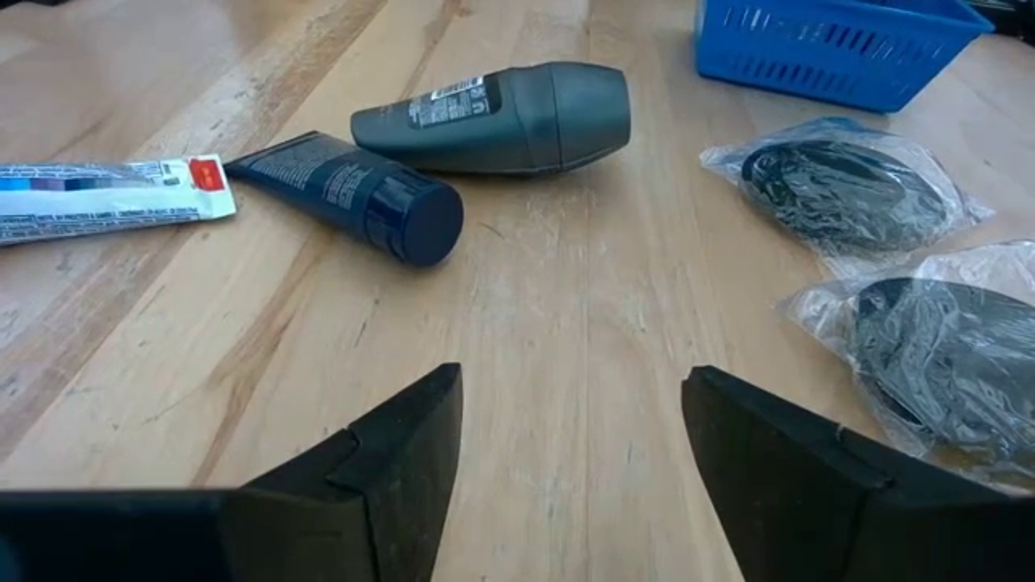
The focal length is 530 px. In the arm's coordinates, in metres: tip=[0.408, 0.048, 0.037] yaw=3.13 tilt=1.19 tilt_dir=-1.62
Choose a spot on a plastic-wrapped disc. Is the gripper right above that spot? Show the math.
Plastic-wrapped disc: at (835, 188)
Going straight down, the gripper lands at: (546, 478)
Gap right in the image: about 0.129 m
Gap up in the image: about 0.136 m
Image right, in the arm's axes = (cos(yaw), sin(yaw)) = (cos(3.13), sin(3.13)) = (-1.000, 0.012)
Image up, in the arm's axes = (-sin(yaw), cos(yaw)) = (-0.012, -1.000)
Move = gap right * image right + gap up * image up = 0.129 * (-1.000, 0.012) + 0.136 * (-0.012, -1.000) = (-0.131, -0.134) m
Target = tip + move = (0.408, 0.048) + (-0.131, -0.134) = (0.277, -0.086) m
Length of the move = sqrt((-0.131)^2 + (-0.134)^2) = 0.187 m
Lined up (within 0.02 m)? 0.187 >= 0.02, so no
